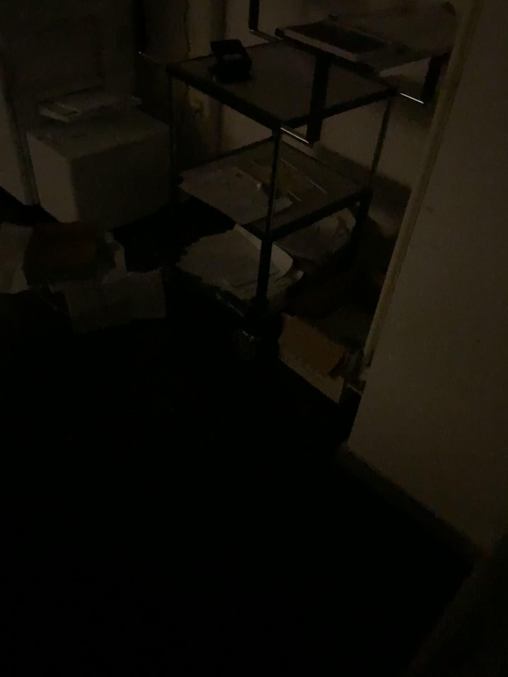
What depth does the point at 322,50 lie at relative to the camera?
4.05 feet

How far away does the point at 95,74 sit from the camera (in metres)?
2.56

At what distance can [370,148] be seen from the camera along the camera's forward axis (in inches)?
84.0

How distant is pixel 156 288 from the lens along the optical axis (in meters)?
2.33

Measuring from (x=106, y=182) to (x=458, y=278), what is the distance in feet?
5.70

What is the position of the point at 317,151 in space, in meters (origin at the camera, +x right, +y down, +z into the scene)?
(0.24, -0.68, 2.12)

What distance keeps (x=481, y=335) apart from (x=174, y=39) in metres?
2.09

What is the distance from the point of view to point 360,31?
1382 millimetres

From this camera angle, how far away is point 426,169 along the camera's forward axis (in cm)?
122

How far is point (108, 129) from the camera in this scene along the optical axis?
97.9 inches

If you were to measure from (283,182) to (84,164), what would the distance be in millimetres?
929

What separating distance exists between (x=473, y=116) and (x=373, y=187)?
1178 millimetres

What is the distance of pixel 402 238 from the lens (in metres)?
1.31

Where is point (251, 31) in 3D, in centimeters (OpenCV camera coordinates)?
(-1, -122, 230)

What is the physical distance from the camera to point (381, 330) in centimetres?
145

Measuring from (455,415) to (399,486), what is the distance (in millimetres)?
393

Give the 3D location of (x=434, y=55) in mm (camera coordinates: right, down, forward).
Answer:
(428, -652, 1334)
